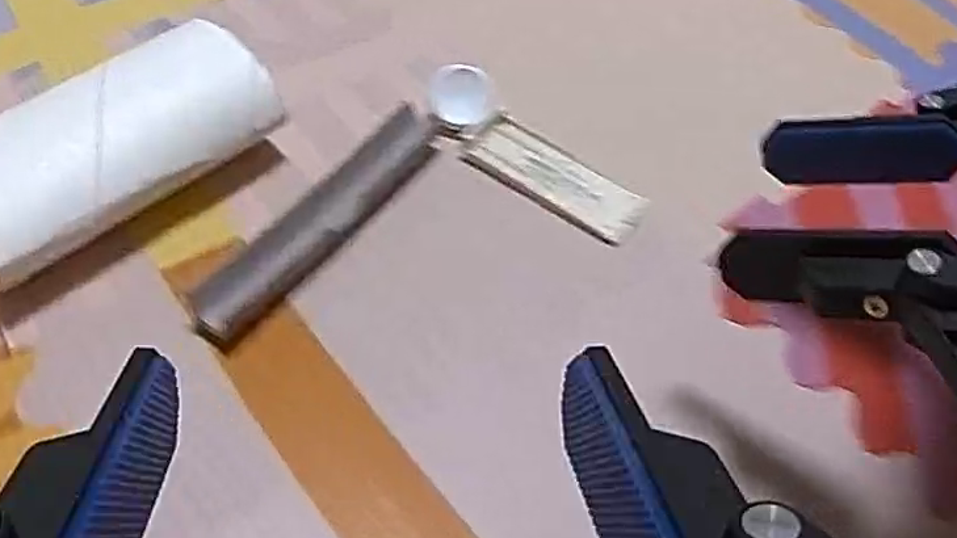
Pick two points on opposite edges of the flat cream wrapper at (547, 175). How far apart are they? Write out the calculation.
Actual span ≈ 5.8 cm
Edge pixels: (479, 135), (636, 228)
Span in pixels = √((636 - 479)² + (228 - 135)²) = 182 px
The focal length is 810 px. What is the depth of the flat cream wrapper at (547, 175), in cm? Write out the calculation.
Distance = focal length · actual span / span in pixels = 810 · 5.8 / 182 = 25.8 cm
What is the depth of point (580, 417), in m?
0.11
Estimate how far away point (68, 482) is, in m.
0.08
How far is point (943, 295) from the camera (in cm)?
12.0
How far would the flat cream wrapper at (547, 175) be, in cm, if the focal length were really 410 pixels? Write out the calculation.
Distance = focal length · actual span / span in pixels = 410 · 5.8 / 182 = 13.1 cm
